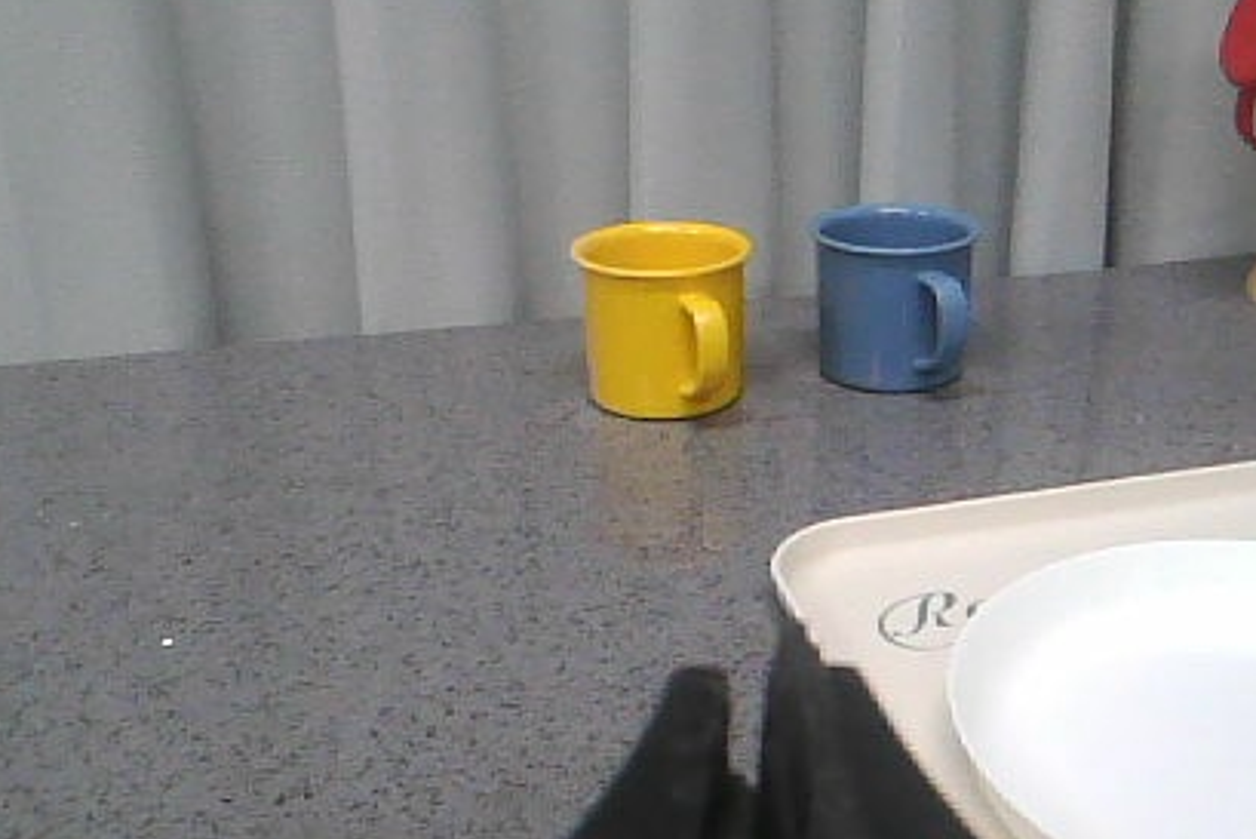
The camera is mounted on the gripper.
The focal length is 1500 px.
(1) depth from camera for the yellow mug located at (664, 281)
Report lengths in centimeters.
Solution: 61.7 centimeters
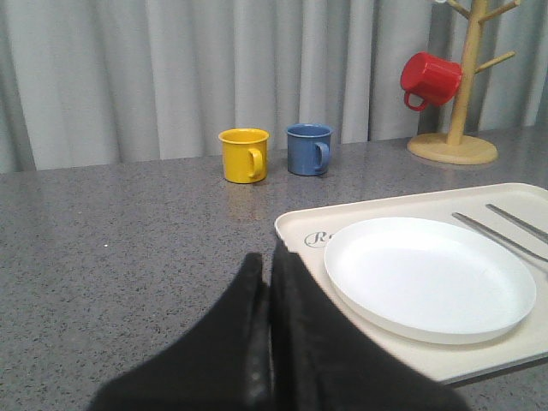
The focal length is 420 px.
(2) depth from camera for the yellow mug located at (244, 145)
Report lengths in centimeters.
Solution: 61.7 centimeters
